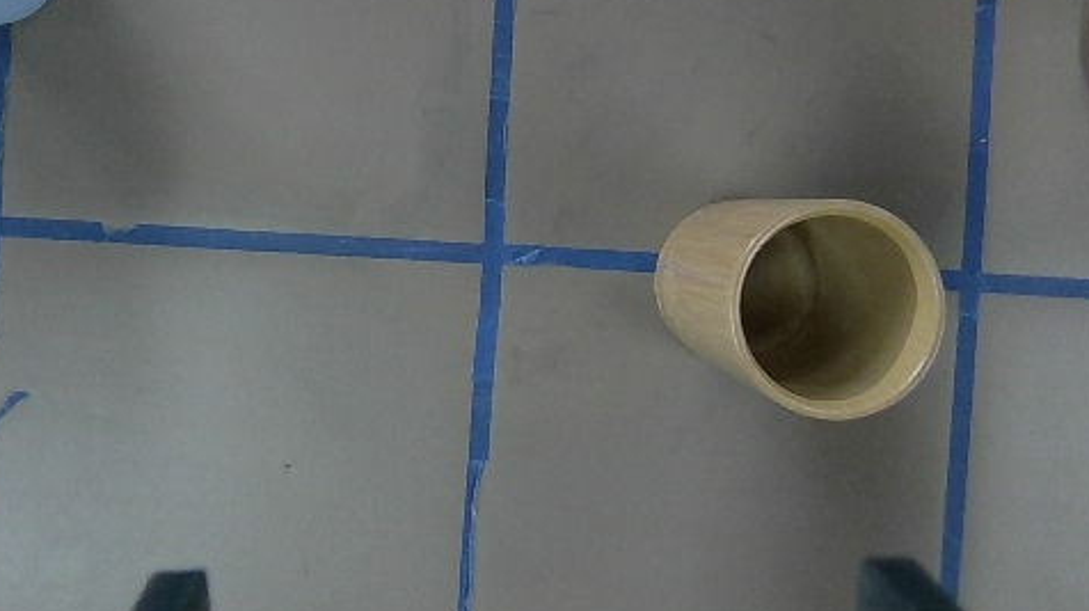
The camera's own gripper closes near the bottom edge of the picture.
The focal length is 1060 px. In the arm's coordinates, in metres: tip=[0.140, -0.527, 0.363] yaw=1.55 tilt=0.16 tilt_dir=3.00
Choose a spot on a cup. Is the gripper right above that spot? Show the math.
Cup: pixel (813, 296)
Spot straight below the gripper: (463, 357)
Offset right in the image ≈ 0.165 m
Offset up in the image ≈ 0.026 m
Image right, in the arm's axes = (cos(yaw), sin(yaw)) = (cos(1.55), sin(1.55)) = (0.021, 1.000)
Image up, in the arm's axes = (-sin(yaw), cos(yaw)) = (-1.000, 0.021)
Move = offset right × image right + offset up × image up = 0.165 × (0.021, 1.000) + 0.026 × (-1.000, 0.021) = (-0.023, 0.166) m
Goal = tip + move = (0.140, -0.527) + (-0.023, 0.166) = (0.117, -0.361) m
Length of the move = √((-0.023)² + 0.166²) = 0.168 m
Lined up (within 0.02 m)? 0.168 ≥ 0.02, so no
